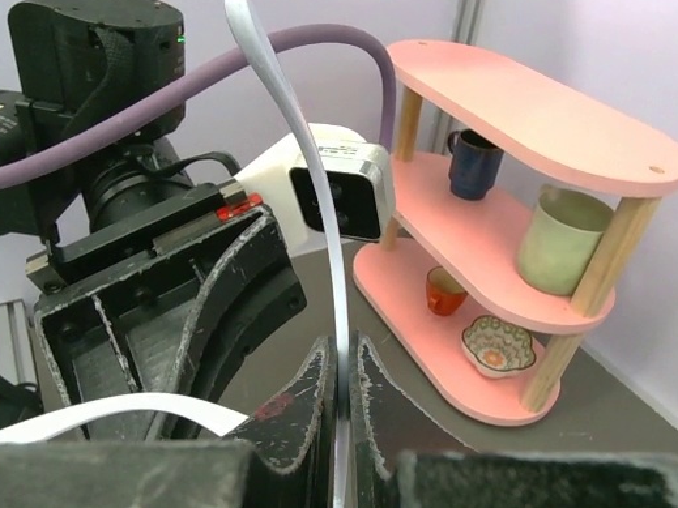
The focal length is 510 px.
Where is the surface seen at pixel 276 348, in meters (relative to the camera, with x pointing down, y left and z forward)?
(0.132, 0.087, 0.716)

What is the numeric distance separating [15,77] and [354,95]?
1.509ft

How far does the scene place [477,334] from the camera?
2.252ft

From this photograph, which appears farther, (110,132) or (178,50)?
(178,50)

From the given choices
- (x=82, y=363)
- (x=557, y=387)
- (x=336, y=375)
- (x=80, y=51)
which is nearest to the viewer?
(x=336, y=375)

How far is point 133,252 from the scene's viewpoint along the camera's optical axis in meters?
0.217

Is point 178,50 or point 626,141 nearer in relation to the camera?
point 178,50

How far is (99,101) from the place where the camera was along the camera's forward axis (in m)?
0.230

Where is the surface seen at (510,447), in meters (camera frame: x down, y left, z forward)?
(0.239, -0.212, 0.613)

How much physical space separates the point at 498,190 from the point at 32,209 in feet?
2.011

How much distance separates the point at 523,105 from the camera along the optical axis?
0.538m

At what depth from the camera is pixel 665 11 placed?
60.9 centimetres

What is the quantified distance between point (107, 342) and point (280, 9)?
2.013 feet

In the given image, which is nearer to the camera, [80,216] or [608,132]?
[608,132]

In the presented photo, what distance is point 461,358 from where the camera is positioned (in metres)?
0.688

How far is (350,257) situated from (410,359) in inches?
9.72

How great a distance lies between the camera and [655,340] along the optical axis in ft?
2.303

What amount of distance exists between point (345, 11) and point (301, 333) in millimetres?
466

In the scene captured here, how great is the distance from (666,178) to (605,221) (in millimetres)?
90

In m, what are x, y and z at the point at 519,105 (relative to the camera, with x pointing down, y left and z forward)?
(-0.156, -0.190, 0.537)

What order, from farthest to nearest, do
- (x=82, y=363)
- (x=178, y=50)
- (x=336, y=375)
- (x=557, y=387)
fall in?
(x=557, y=387), (x=178, y=50), (x=82, y=363), (x=336, y=375)

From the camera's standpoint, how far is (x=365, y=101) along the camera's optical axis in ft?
2.780

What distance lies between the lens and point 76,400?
186 mm
